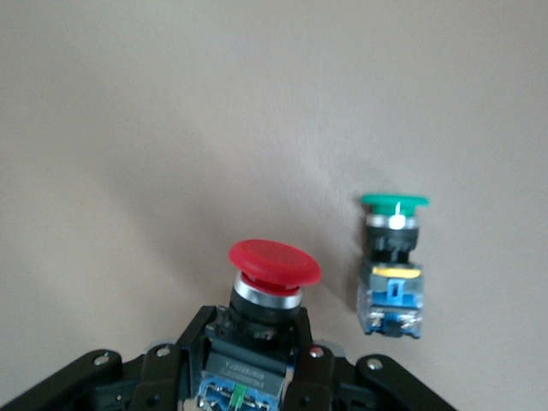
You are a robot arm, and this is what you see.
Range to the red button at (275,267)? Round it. 0.13 meters
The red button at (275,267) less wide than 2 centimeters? nope
